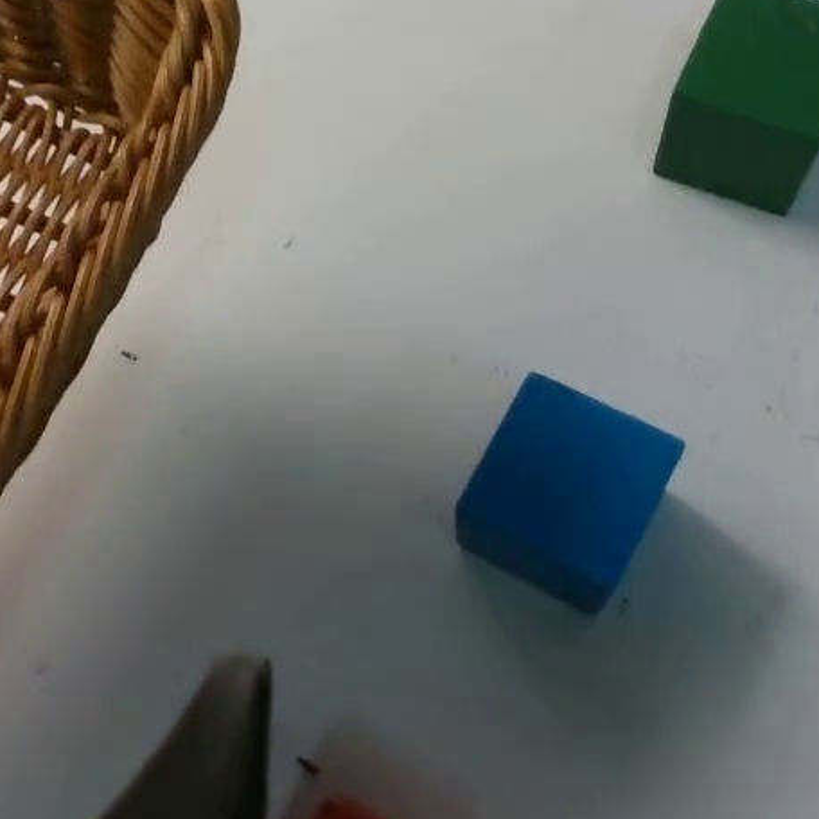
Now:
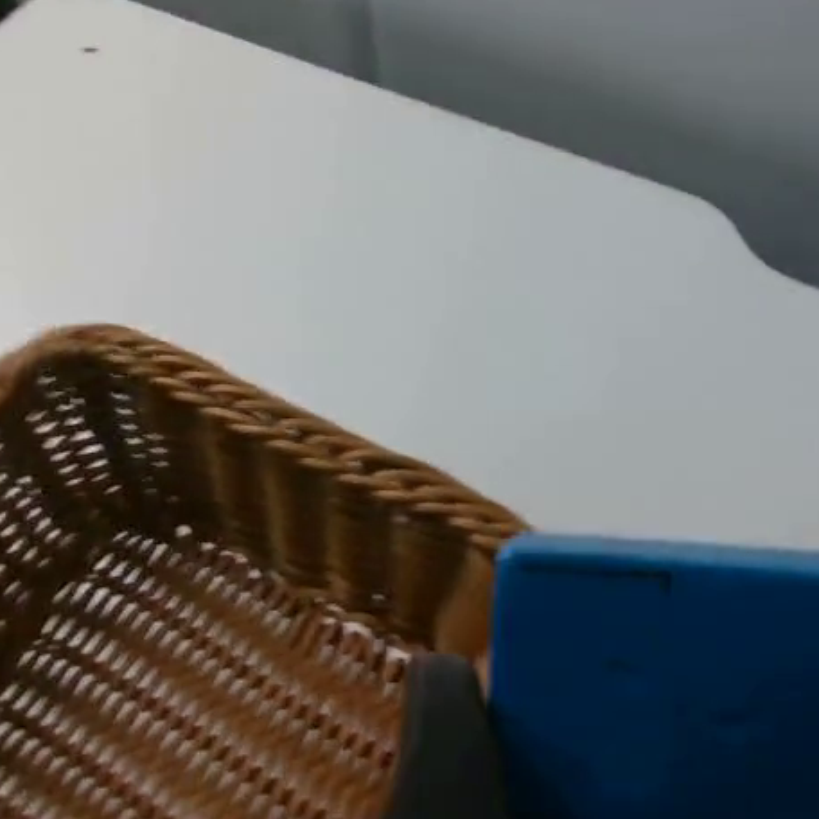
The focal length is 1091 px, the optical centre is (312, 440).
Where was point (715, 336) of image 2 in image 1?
out of view
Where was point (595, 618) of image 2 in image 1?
moved
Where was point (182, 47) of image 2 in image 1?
out of view
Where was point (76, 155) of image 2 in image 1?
out of view
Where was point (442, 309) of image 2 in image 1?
out of view
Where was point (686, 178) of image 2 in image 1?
out of view
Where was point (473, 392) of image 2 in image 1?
out of view
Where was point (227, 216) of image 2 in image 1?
out of view
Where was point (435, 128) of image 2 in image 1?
out of view
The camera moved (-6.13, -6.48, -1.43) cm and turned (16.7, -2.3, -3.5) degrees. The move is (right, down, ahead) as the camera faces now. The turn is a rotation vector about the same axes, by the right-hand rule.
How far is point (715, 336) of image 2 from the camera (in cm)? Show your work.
In image 1: out of view, so can't triangulate
Depth by eye ≈ 52.2 cm
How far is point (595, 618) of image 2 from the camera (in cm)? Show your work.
In image 1: it moved, so can't triangulate
Depth by eye ≈ 10.6 cm
